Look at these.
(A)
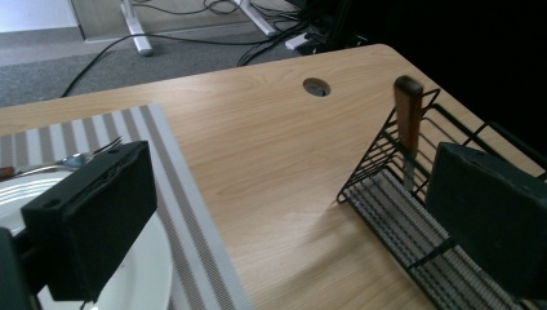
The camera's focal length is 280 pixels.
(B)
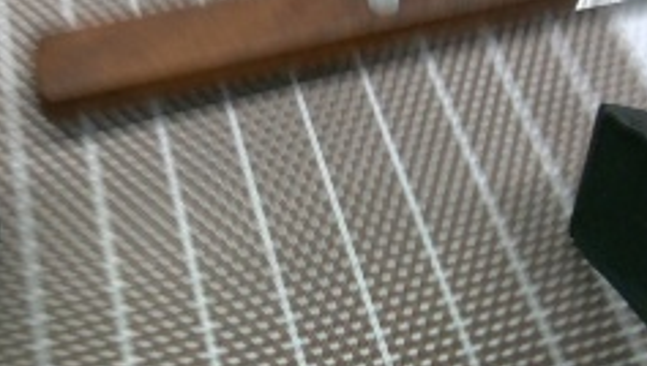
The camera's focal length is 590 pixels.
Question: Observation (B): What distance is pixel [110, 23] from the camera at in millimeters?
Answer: 102 mm

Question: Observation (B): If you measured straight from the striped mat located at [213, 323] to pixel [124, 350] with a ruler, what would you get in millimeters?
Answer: 14 mm

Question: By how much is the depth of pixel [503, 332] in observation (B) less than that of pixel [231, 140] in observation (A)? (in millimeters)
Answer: 272 mm

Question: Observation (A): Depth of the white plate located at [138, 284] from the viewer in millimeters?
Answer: 221 mm

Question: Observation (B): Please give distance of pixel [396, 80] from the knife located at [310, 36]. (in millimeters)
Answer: 18 mm

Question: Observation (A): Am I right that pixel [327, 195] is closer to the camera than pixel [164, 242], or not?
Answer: No

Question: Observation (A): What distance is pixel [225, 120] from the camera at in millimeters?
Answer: 392 mm

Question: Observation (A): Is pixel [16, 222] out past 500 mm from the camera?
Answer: No

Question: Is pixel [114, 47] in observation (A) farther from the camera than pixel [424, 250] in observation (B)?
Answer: Yes

